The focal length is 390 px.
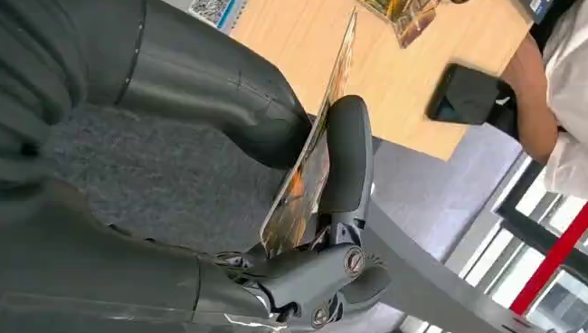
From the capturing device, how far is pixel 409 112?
0.490 m

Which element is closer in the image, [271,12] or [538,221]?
[271,12]

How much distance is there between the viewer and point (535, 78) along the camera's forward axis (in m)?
0.719

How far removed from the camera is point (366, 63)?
398mm

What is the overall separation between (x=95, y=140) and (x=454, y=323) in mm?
1092

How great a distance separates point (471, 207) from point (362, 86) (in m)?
3.173

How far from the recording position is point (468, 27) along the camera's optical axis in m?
0.470

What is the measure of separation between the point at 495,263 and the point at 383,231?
2607 millimetres

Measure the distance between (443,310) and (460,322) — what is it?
55 millimetres

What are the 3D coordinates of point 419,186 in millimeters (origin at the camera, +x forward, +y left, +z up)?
(2395, -787, -128)

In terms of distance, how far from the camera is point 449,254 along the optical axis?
343.1 cm

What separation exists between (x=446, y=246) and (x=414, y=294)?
241.2cm

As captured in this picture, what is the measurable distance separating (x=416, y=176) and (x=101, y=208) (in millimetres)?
1729

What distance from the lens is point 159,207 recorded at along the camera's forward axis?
4.181ft

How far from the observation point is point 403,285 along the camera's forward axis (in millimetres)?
1183

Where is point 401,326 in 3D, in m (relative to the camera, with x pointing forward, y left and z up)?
(3.568, -1.010, -1.501)

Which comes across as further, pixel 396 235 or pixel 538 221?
pixel 538 221

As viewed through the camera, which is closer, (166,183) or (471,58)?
(471,58)

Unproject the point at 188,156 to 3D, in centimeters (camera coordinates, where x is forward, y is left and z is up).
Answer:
(124.5, 32.4, 2.9)

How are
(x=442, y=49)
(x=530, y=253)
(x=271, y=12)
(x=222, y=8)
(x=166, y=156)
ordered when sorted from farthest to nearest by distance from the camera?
(x=530, y=253) → (x=166, y=156) → (x=442, y=49) → (x=271, y=12) → (x=222, y=8)

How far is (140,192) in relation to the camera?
1200 millimetres

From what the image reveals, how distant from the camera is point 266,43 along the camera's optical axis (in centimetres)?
32.0

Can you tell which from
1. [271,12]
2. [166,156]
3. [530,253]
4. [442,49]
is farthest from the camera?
[530,253]
